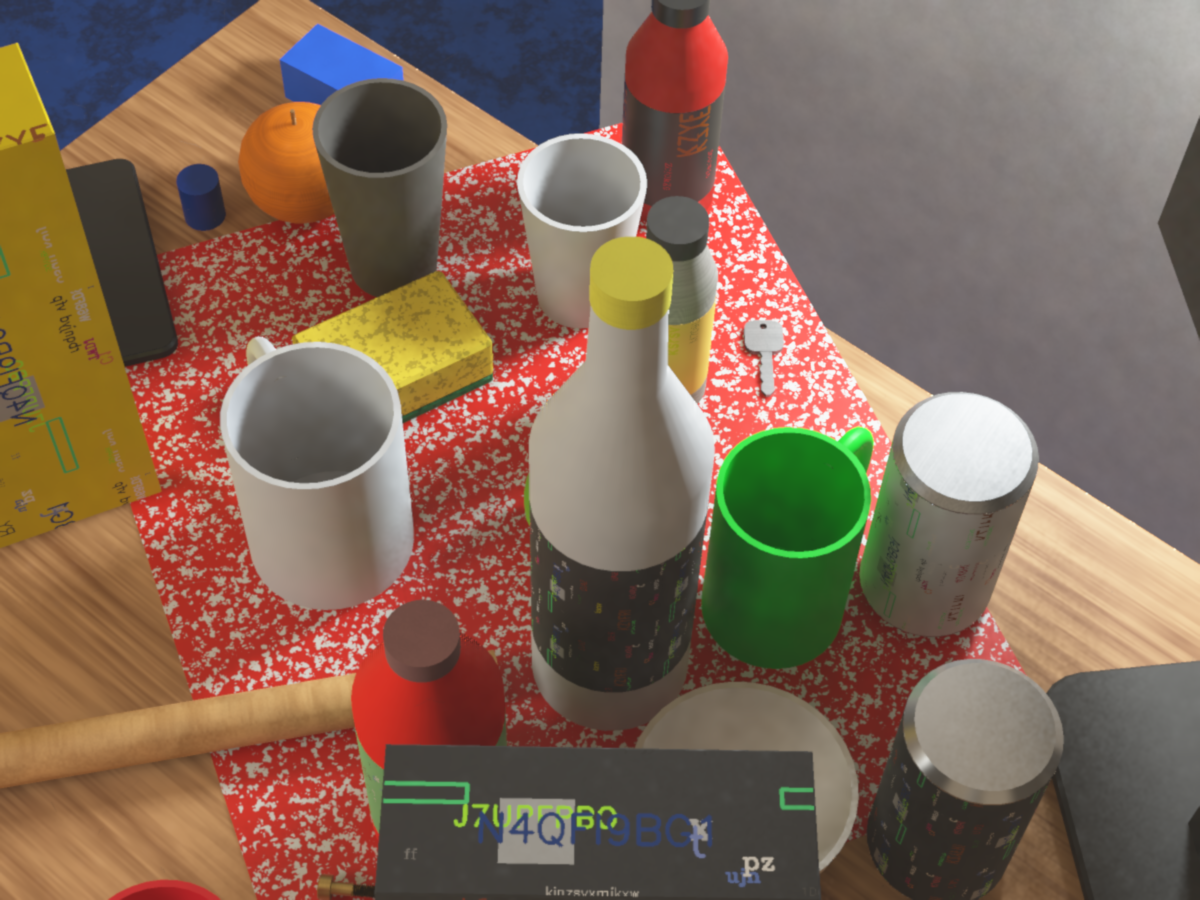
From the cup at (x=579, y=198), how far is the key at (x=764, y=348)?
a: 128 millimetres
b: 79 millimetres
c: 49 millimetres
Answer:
a
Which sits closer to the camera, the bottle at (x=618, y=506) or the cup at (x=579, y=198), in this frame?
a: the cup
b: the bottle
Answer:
b
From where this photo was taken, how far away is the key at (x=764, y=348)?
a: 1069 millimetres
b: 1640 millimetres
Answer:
a
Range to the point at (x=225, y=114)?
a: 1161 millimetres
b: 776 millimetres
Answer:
a
